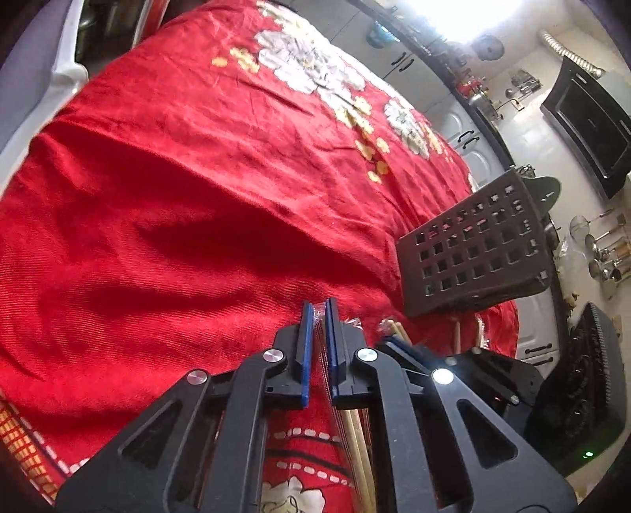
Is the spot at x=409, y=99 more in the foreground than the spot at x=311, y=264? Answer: No
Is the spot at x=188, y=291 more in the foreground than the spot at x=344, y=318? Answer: Yes
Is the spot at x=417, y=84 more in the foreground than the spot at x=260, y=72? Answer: No
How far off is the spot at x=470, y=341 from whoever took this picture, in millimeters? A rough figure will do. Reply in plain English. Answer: About 228 millimetres from the camera.
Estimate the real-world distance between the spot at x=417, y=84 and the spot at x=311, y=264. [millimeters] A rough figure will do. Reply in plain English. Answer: Approximately 1627 millimetres.
